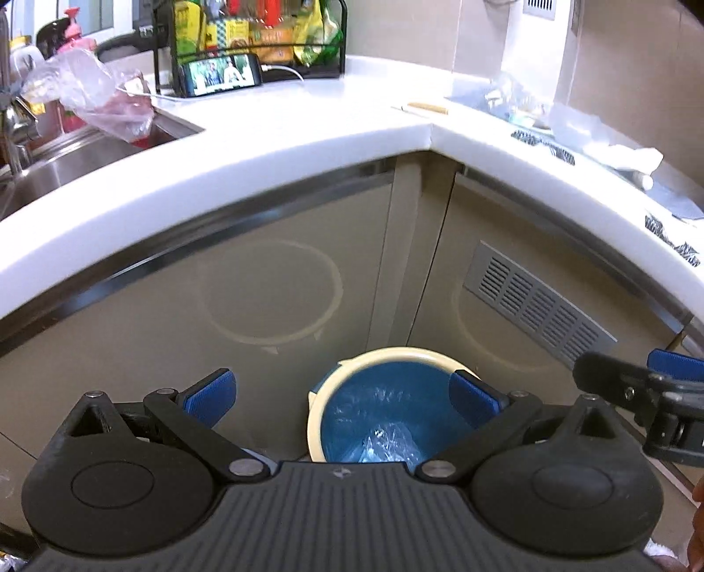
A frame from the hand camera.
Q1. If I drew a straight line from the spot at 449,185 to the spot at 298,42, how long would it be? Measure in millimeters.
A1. 507 mm

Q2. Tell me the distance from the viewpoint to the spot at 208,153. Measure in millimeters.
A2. 243 mm

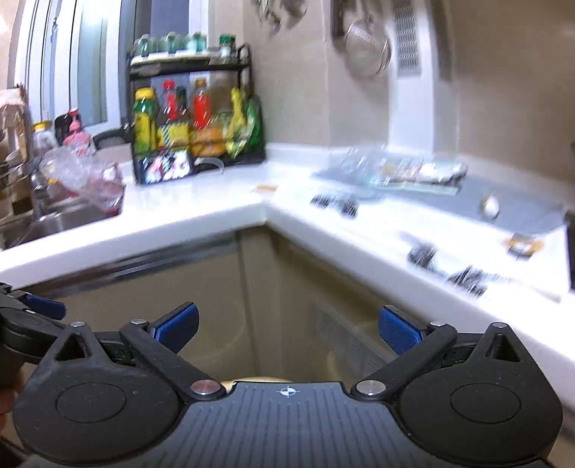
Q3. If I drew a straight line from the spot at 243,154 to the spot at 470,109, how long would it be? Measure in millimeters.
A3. 701 mm

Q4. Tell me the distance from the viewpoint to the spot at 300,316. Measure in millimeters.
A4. 488 mm

